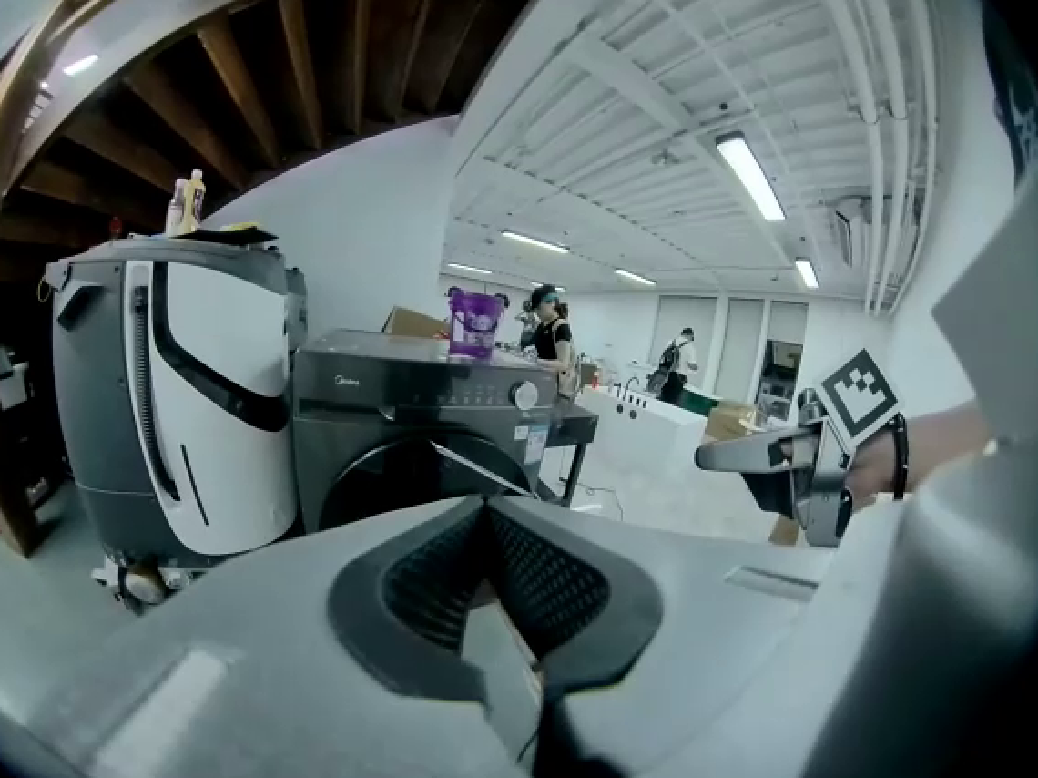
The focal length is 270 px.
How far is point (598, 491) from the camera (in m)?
2.111
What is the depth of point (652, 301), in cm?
555.2
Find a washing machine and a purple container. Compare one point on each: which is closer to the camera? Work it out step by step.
Washing machine: pixel (399, 421), depth: about 53.4 cm
Purple container: pixel (476, 314), depth: about 76.1 cm
Compare the depths: 53.4 < 76.1
Answer: washing machine
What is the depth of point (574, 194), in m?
2.851
